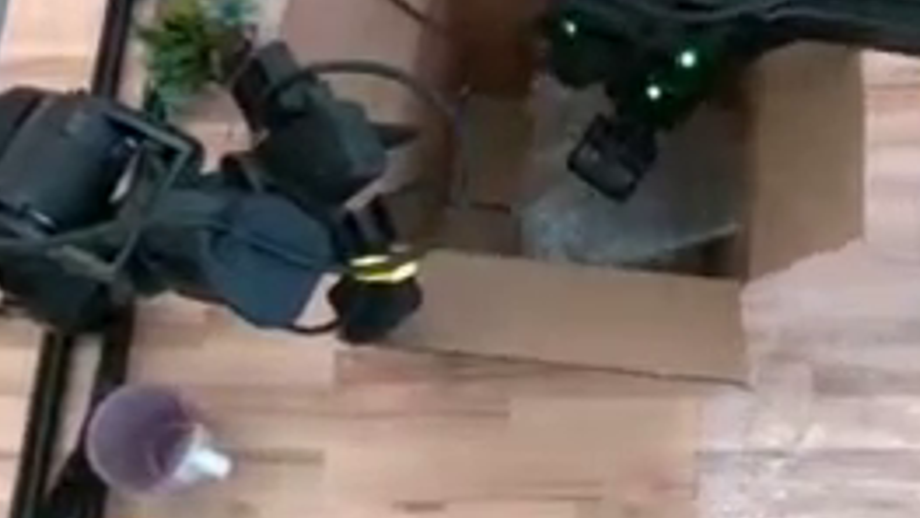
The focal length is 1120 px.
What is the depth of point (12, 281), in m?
0.882
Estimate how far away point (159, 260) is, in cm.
54.4
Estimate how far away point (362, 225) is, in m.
0.642
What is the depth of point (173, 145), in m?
0.557
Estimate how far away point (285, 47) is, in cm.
66.6
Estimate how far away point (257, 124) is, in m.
0.676
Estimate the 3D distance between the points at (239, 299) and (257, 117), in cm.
17.8
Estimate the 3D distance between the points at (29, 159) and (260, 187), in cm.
12.1
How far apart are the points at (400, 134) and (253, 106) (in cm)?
9.3
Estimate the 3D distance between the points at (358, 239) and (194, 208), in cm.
14.7
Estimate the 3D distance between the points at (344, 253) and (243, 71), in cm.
12.7
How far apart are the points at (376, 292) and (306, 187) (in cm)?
7.3
